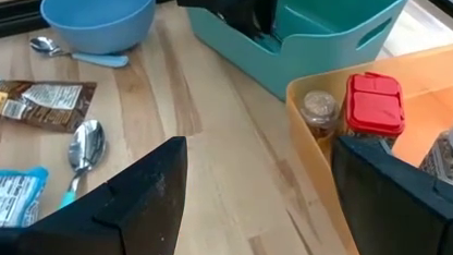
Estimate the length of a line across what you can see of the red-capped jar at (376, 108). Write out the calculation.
Real size ≈ 4.9 cm
Edge pixels: (343, 102), (403, 114)
Apparent size = √((403 - 343)² + (114 - 102)²) = 61 px
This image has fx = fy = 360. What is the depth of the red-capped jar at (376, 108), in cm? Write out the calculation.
Distance from the camera = focal length × real size / apparent size = 360 × 4.9 / 61 = 28.9 cm
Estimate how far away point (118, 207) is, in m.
0.06
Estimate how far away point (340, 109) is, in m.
0.34
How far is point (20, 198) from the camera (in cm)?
31.0
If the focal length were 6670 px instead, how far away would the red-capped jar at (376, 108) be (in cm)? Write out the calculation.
Distance from the camera = focal length × real size / apparent size = 6670 × 4.9 / 61 = 535.8 cm
